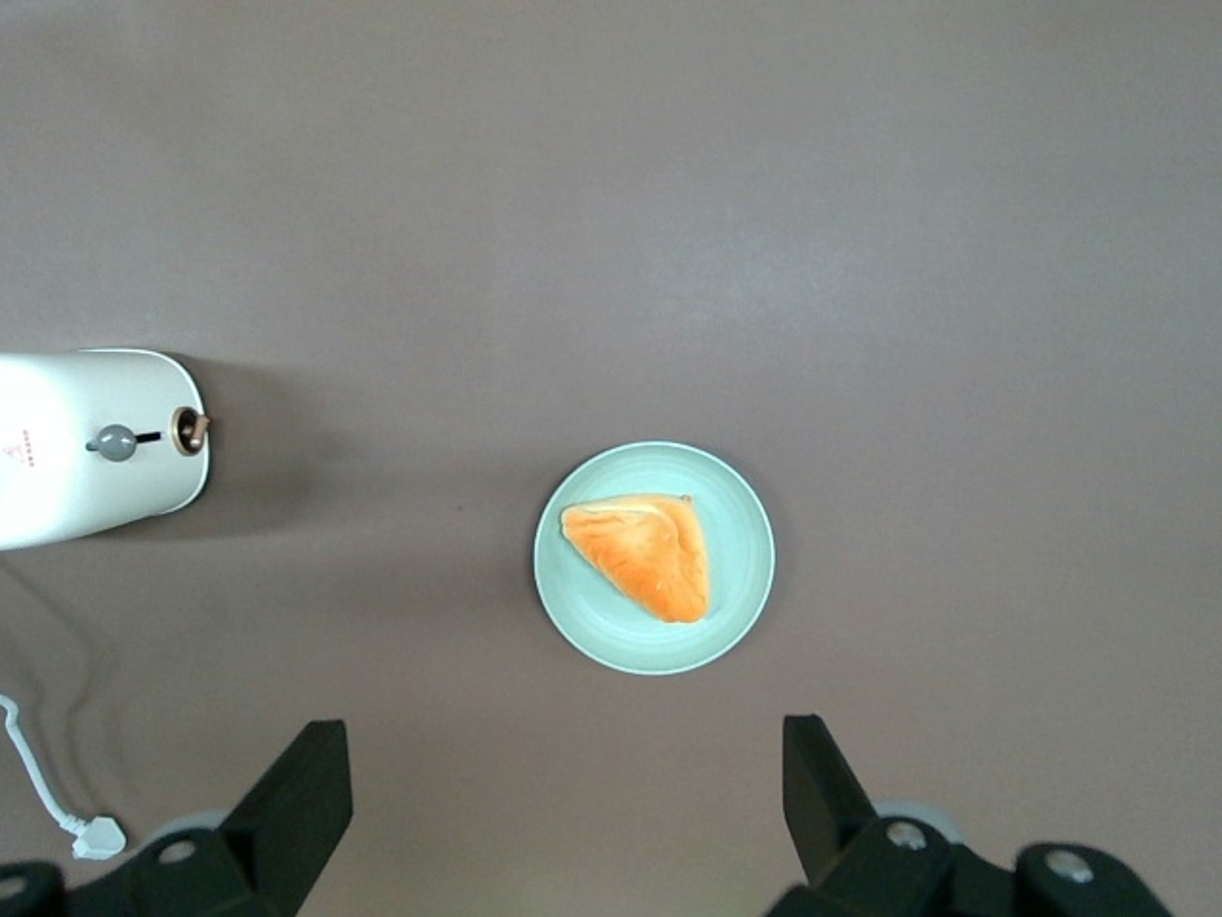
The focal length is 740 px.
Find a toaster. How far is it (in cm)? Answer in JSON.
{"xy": [86, 469], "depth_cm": 47.5}
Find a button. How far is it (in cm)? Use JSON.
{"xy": [119, 444], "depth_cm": 47.9}
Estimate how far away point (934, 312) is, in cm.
60.9
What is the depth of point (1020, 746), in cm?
66.1
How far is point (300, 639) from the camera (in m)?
0.647
